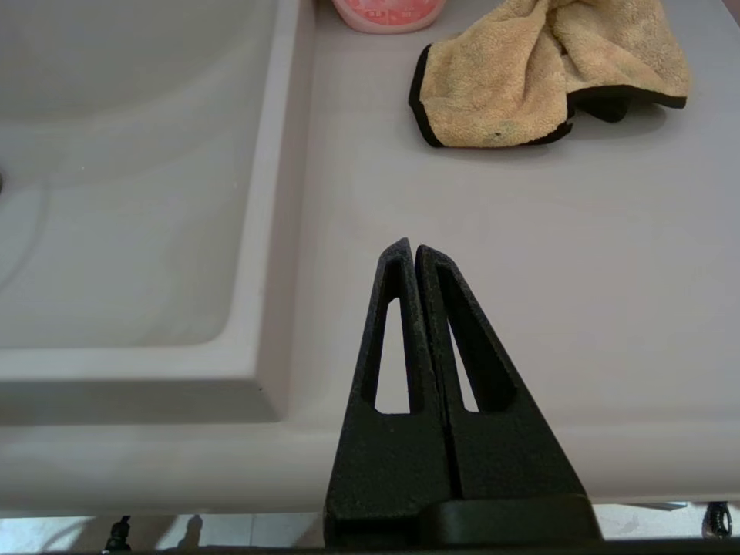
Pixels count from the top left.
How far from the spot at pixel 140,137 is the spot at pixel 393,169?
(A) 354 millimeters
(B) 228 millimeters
(B)
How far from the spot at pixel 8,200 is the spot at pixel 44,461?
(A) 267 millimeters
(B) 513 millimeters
(A)
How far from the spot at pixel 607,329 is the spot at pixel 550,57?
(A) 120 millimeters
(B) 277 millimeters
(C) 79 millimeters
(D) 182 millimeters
(D)
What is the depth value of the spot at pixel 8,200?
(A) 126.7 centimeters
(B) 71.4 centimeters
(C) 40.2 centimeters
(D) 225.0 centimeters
(C)
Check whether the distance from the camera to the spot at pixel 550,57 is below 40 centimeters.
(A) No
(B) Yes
(B)
